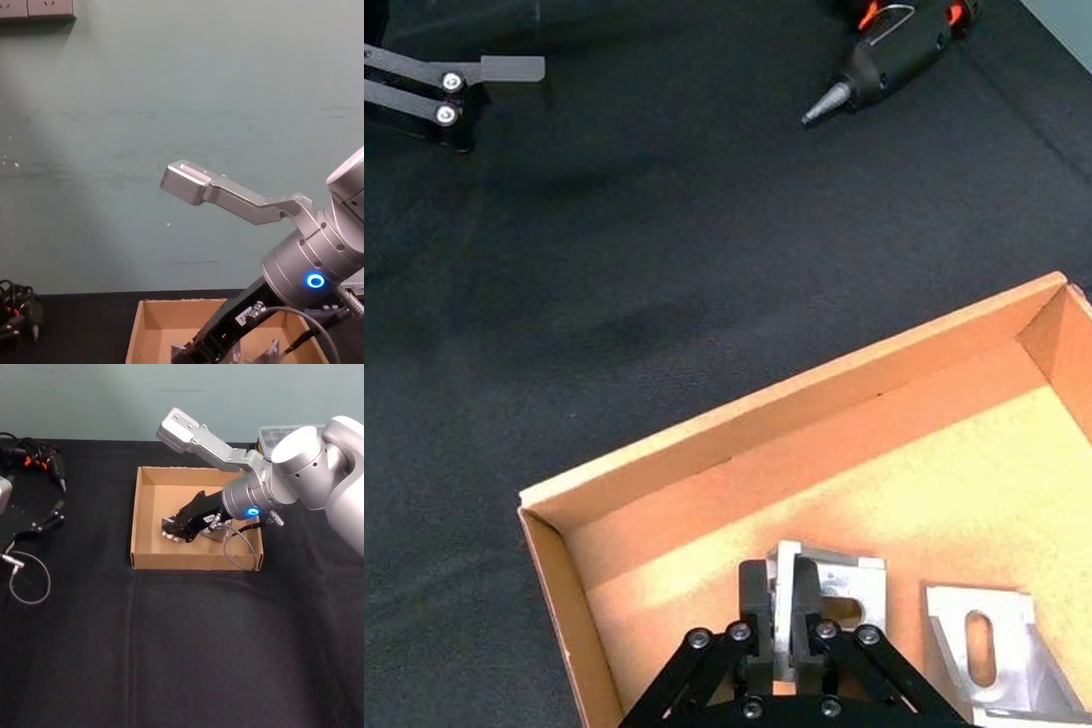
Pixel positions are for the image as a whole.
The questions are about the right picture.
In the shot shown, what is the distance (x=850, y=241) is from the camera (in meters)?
0.27

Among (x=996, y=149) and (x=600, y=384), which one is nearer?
(x=600, y=384)

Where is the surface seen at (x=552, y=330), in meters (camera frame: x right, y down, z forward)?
(-0.072, -0.014, 0.245)

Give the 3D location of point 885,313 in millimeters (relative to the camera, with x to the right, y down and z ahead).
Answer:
(67, -22, 254)

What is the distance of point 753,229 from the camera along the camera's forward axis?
0.27 m

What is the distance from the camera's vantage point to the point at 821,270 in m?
0.26

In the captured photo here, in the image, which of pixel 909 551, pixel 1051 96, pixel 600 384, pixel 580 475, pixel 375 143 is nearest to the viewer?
pixel 580 475

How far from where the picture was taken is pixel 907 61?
11.47 inches

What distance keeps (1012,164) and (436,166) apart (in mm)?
274

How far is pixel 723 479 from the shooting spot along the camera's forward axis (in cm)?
22.0

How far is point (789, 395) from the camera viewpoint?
19.6cm

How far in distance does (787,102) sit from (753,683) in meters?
0.27

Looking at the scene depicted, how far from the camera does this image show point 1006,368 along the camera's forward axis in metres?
0.24

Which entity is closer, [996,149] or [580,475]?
[580,475]

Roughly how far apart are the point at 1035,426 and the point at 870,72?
0.593 feet

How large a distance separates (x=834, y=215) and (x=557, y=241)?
0.410 feet

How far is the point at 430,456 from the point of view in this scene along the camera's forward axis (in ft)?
0.73
